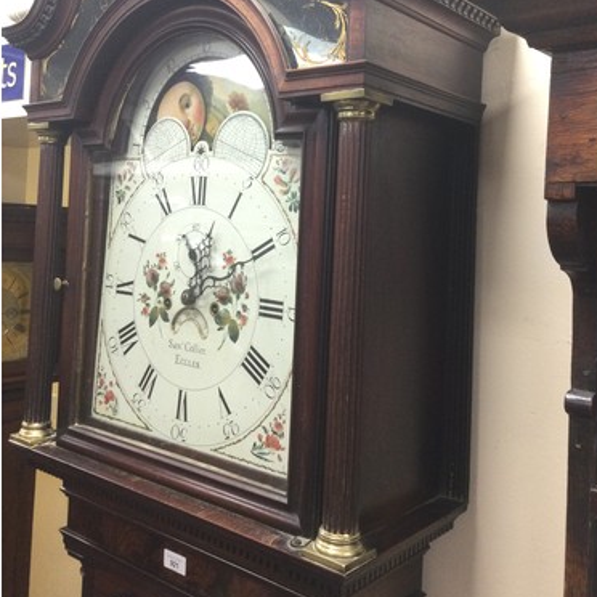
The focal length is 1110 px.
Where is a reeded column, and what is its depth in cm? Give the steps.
Position in the image: (349, 336)
Opposite edges: (339, 567), (353, 90)
Size in pixels = sqrt((353 - 339)**2 + (567 - 90)**2) = 477 px
Real size ~ 45.6 cm
Depth = focal length * real size / size in pixels = 1110 * 45.6 / 477 = 106.1 cm
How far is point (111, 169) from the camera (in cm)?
131.7
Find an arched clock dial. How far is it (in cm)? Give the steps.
Position in the image: (201, 265)
Opposite edges: (201, 40), (204, 458)
Size in pixels = sqrt((204 - 201)**2 + (458 - 40)**2) = 418 px
Real size ~ 45.6 cm
Depth = focal length * real size / size in pixels = 1110 * 45.6 / 418 = 121.1 cm
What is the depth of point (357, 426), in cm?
105.8
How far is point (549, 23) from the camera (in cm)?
93.2
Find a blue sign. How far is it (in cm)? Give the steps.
Position in the image: (13, 74)
Opposite edges: (12, 45), (13, 100)
Size in pixels = sqrt((13 - 12)**2 + (100 - 45)**2) = 55 px
Real size ~ 9.3 cm
Depth = focal length * real size / size in pixels = 1110 * 9.3 / 55 = 187.7 cm
